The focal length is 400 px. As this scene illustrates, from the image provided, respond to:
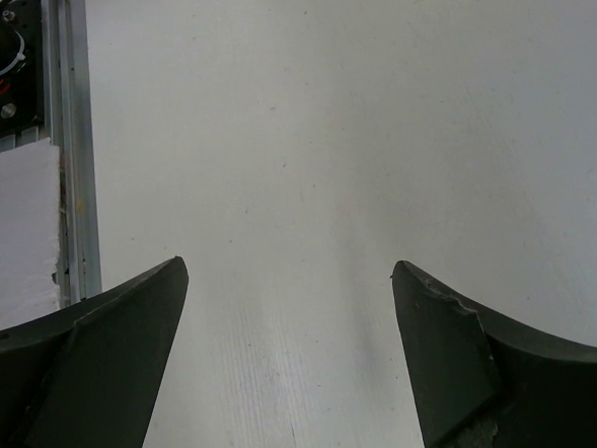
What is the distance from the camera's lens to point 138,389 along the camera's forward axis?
10.8 centimetres

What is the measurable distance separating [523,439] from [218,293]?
0.318 m

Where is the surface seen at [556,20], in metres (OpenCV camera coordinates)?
(0.255, -0.200, 0.383)

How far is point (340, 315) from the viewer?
336 mm

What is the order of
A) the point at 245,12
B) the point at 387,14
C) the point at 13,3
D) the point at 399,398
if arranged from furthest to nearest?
the point at 13,3, the point at 245,12, the point at 387,14, the point at 399,398

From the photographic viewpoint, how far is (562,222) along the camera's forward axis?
325 millimetres

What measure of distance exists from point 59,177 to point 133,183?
0.092 metres

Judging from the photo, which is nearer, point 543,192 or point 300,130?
point 543,192

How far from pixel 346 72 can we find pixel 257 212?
17.3cm

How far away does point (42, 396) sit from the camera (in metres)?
0.069

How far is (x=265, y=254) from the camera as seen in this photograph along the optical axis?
365 mm

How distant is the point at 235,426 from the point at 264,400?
0.031 meters

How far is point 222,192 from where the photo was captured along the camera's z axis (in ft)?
1.288

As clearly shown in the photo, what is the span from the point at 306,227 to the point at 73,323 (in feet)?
0.941

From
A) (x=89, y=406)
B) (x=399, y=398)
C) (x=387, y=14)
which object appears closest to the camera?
(x=89, y=406)

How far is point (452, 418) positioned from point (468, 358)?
0.063ft

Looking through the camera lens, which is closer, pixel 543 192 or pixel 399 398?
pixel 399 398

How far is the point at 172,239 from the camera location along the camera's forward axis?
0.387 metres

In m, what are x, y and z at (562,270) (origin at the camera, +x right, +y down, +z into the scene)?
(0.213, 0.037, 0.314)

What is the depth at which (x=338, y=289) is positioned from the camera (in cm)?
34.3

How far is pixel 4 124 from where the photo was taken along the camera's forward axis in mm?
466

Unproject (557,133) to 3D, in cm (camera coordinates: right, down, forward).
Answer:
(23.3, -8.2, 34.9)

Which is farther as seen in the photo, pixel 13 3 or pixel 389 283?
pixel 13 3
